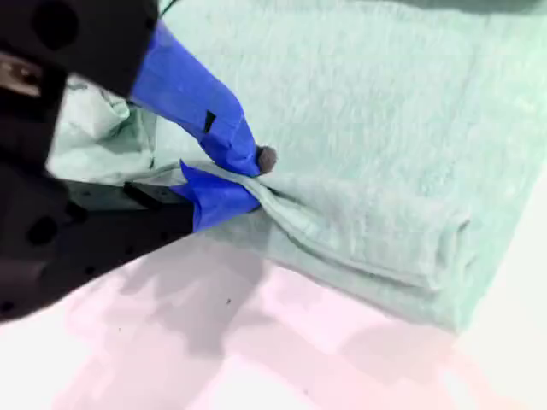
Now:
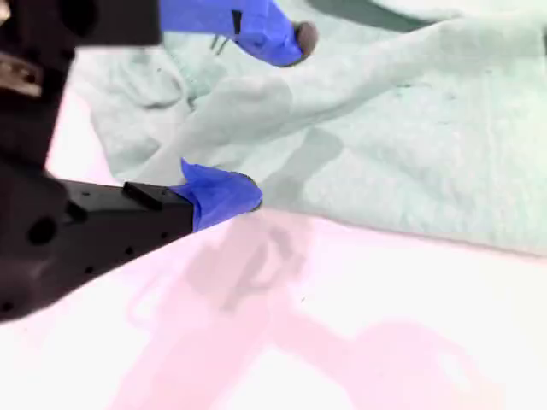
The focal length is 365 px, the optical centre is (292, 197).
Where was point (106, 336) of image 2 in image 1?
[22, 363]
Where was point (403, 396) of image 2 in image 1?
out of view
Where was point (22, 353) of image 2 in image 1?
out of view
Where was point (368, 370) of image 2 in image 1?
[305, 389]
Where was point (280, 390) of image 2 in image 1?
out of view
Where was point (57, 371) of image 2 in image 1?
out of view
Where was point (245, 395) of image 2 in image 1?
out of view
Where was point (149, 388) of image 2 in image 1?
out of view
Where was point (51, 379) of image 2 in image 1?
out of view
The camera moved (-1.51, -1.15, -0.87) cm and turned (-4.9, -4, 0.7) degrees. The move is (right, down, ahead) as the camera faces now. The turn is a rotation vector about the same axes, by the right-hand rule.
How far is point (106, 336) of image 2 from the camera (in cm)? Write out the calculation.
Same point in image 1: (22, 363)
Lens distortion: too large to triangulate
Estimated depth ≈ 22.2 cm
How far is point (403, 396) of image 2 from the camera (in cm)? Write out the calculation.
Same point in image 1: out of view, so can't triangulate
Estimated depth ≈ 14.2 cm
